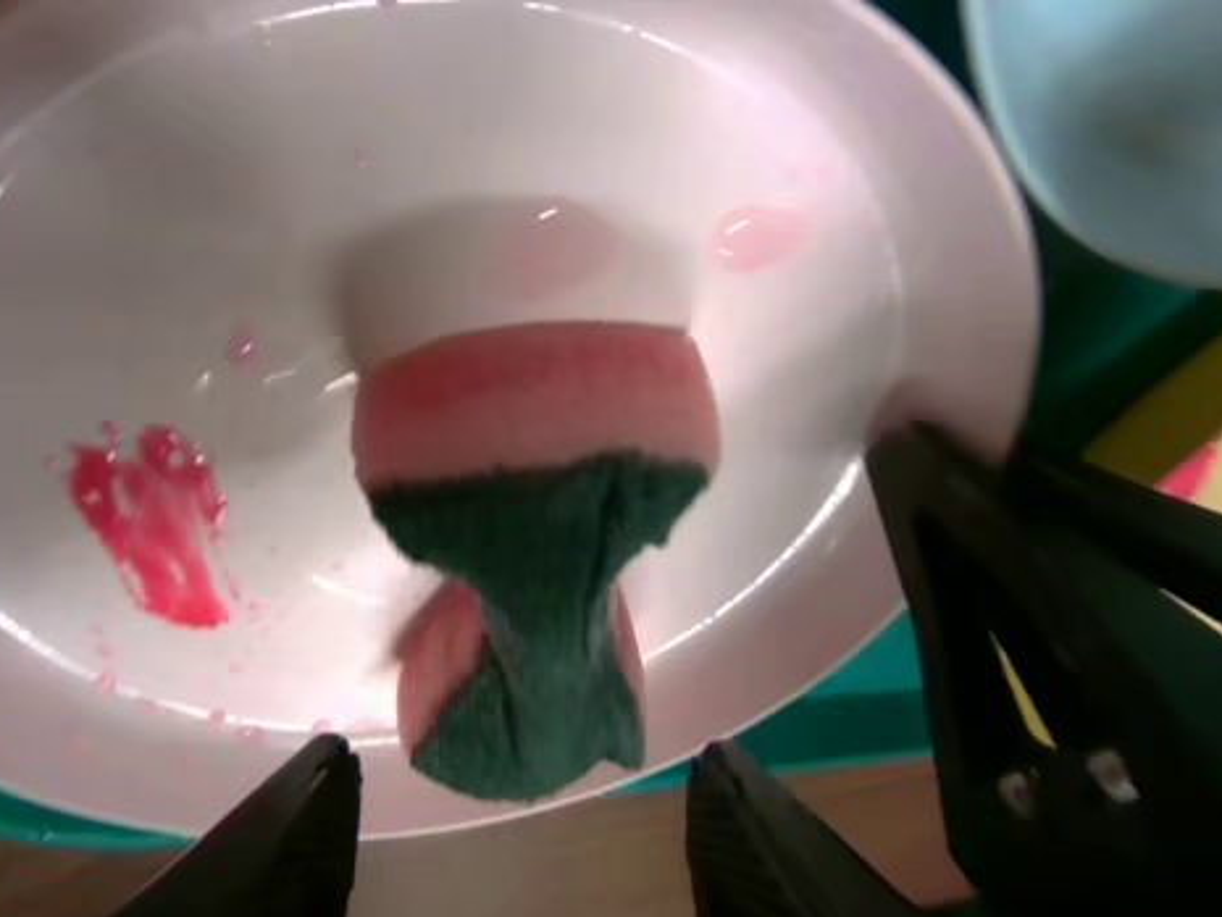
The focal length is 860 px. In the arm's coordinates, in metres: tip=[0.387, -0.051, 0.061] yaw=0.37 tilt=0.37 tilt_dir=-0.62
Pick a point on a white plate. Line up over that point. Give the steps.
White plate: at (69, 208)
Going straight down, the gripper lands at: (475, 569)
Error right in the picture ≈ -0.042 m
Error up in the picture ≈ 0.043 m
Picture right, in the arm's axes = (cos(yaw), sin(yaw)) = (cos(0.37), sin(0.37)) = (0.932, 0.362)
Picture up, in the arm's axes = (-sin(yaw), cos(yaw)) = (-0.362, 0.932)
Move = error right × picture right + error up × picture up = -0.042 × (0.932, 0.362) + 0.043 × (-0.362, 0.932) = (-0.055, 0.025) m
New position = tip + move = (0.387, -0.051) + (-0.055, 0.025) = (0.332, -0.026) m
Distance to move = √((-0.055)² + 0.025²) = 0.060 m
Lined up before the move (within 0.02 m)? 0.060 ≥ 0.02, so no
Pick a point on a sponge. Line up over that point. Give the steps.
Sponge: at (537, 434)
Going straight down, the gripper lands at: (475, 569)
Error right in the picture ≈ 0.010 m
Error up in the picture ≈ 0.015 m
Picture right, in the arm's axes = (cos(yaw), sin(yaw)) = (cos(0.37), sin(0.37)) = (0.932, 0.362)
Picture up, in the arm's axes = (-sin(yaw), cos(yaw)) = (-0.362, 0.932)
Move = error right × picture right + error up × picture up = 0.010 × (0.932, 0.362) + 0.015 × (-0.362, 0.932) = (0.004, 0.018) m
New position = tip + move = (0.387, -0.051) + (0.004, 0.018) = (0.391, -0.033) m
Distance to move = √(0.004² + 0.018²) = 0.018 m
Lined up before the move (within 0.02 m)? 0.018 < 0.02, so yes
